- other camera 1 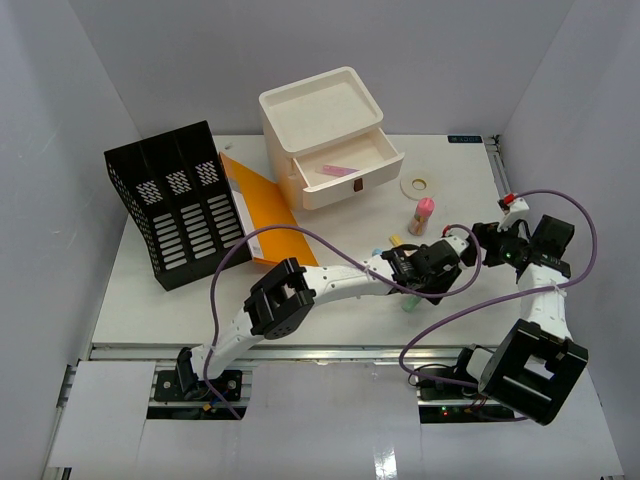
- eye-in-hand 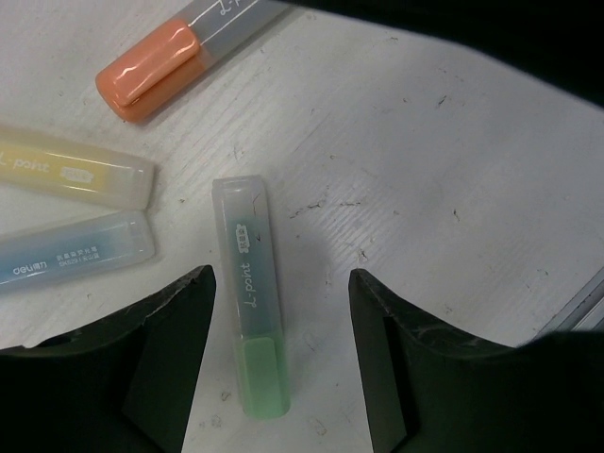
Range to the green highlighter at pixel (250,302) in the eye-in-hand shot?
17.0 cm
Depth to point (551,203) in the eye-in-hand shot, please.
19.1 cm
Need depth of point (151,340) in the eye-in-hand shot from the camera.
8.6 cm
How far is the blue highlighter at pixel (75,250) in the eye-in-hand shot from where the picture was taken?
15.8 cm
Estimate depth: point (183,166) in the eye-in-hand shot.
16.8 cm
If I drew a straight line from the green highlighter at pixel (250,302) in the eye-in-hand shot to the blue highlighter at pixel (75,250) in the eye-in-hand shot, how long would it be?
7.9 cm
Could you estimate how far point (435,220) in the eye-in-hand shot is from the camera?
18.5 cm
